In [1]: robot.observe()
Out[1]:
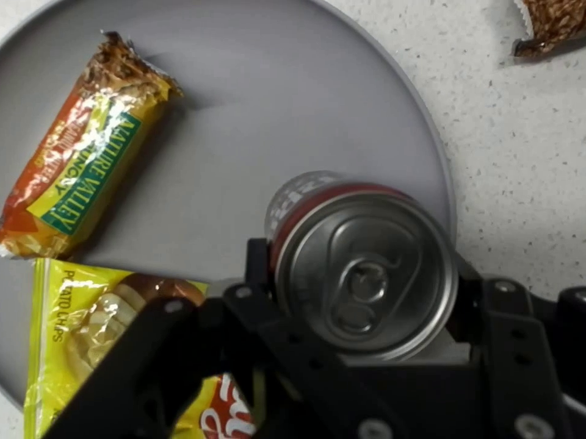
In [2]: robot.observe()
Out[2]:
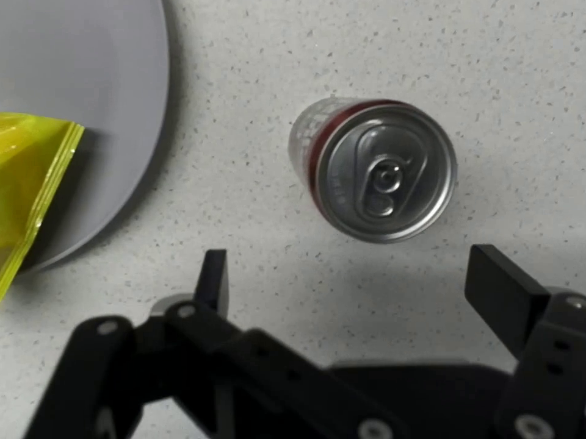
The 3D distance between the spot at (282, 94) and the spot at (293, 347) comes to 0.167 m.
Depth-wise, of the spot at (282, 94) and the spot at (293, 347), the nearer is the spot at (282, 94).
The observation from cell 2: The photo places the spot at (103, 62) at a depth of 0.241 m.
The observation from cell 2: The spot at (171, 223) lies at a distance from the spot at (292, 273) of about 0.084 m.
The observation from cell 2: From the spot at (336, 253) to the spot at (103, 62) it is 0.179 m.
